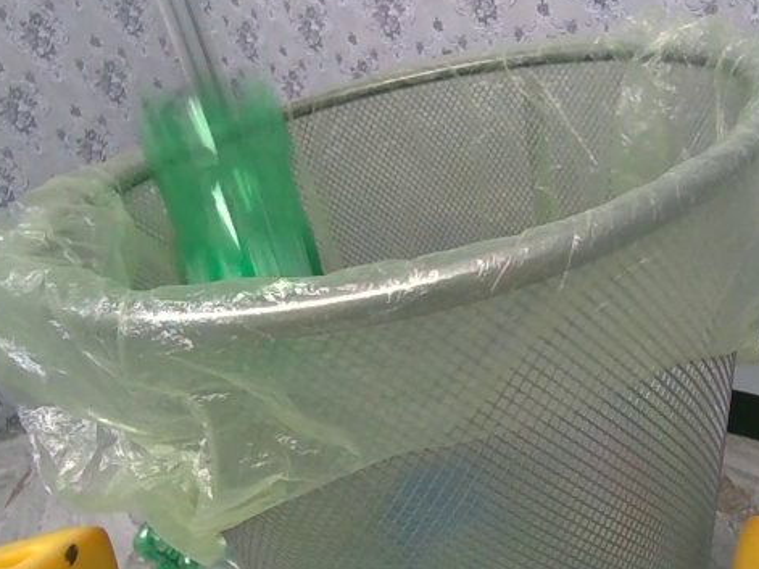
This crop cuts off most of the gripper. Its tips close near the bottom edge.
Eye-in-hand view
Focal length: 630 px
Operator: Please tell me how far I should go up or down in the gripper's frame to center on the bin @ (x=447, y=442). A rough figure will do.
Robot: You'd move 2 centimeters down.
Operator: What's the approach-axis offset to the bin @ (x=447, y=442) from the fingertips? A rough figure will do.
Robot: About 5 centimeters, forward only.
